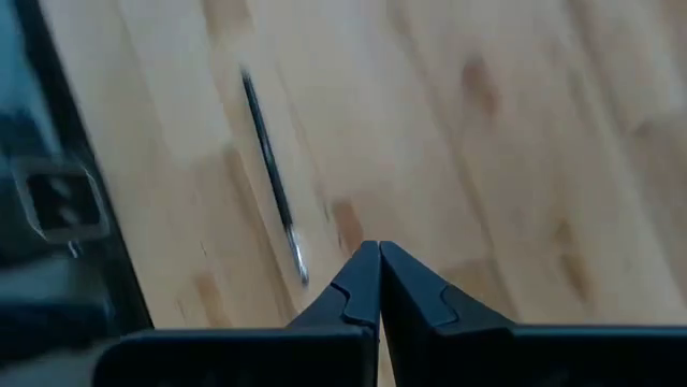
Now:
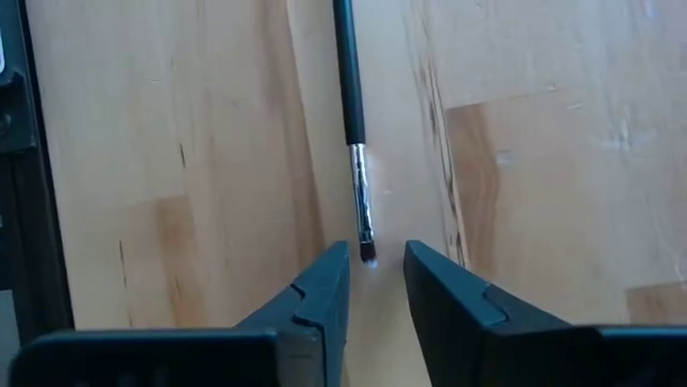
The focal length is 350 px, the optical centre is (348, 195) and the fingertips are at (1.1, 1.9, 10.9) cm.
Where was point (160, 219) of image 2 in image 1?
[197, 285]
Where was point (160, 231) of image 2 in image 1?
[200, 293]
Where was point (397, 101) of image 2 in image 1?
[308, 206]
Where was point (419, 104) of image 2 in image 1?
[318, 208]
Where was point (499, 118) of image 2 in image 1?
[359, 204]
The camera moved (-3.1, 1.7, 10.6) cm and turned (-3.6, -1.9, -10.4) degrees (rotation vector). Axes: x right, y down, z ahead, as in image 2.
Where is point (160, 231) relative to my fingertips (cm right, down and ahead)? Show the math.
In image 1: (200, 293)
Lens distortion: small
Without the rotation = (200, 293) rotated by (3.6, 1.9, 10.4) degrees = (202, 242)
Parallax in x = 202 - 160 = 42 px
Pixels from centre = 202 - 348 = -146 px
Depth = (focal length * move right - pixels from centre * move ahead) / parallax = (350 * (-3.1) - (-146) * 10.6) / 42 = (-1085 - (-1547.6)) / 42 = 462.6 / 42 = 11.0 cm
Right of the camera = (x - centre x) * depth / focal length = (160 - 348) * 11.0 / 350 = -5.9 cm
Down from the camera = (y - centre y) * depth / focal length = (231 - 195) * 11.0 / 350 = 1.1 cm
From the fingertips = (right, down, depth) - fingertips = (-5.9, 1.1, 11.0) - (1.1, 1.9, 10.9) = (-7.0, -0.8, 0.1) cm
Between the fingers? no
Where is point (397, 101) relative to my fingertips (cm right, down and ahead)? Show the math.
In image 1: (308, 206)
Lens distortion: small
Without the rotation = (308, 206) rotated by (3.6, 1.9, 10.4) degrees = (320, 178)
Parallax in x = 320 - 397 = -77 px
Pixels from centre = 320 - 348 = -28 px
Depth = (focal length * move right - pixels from centre * move ahead) / parallax = (350 * (-3.1) - (-28) * 10.6) / (-77) = (-1085 - (-296.8)) / (-77) = -788.2 / (-77) = 10.2 cm
Right of the camera = (x - centre x) * depth / focal length = (397 - 348) * 10.2 / 350 = 1.4 cm
Down from the camera = (y - centre y) * depth / focal length = (101 - 195) * 10.2 / 350 = -2.7 cm
From the fingertips = (right, down, depth) - fingertips = (1.4, -2.7, 10.2) - (1.1, 1.9, 10.9) = (0.3, -4.6, -0.7) cm
Between the fingers? no
